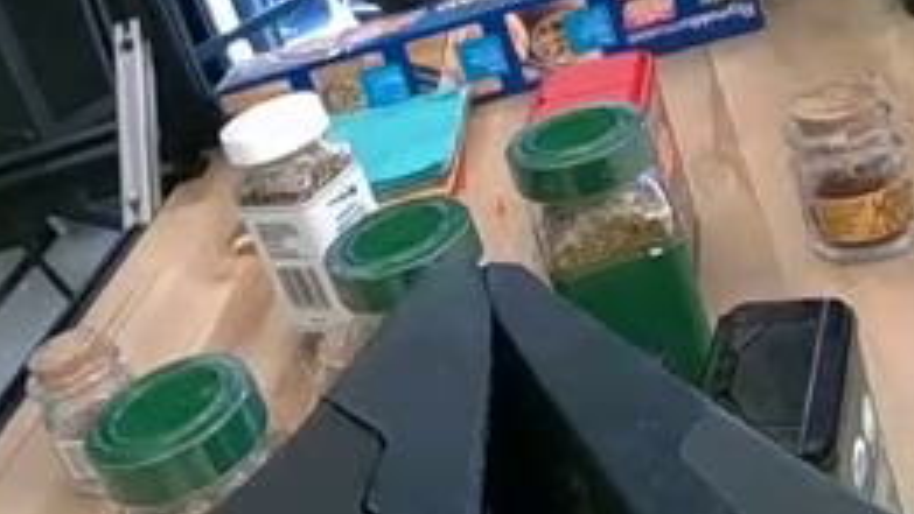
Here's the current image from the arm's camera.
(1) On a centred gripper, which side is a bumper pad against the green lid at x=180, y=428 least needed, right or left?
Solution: Right.
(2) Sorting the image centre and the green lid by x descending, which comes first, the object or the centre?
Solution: The centre.
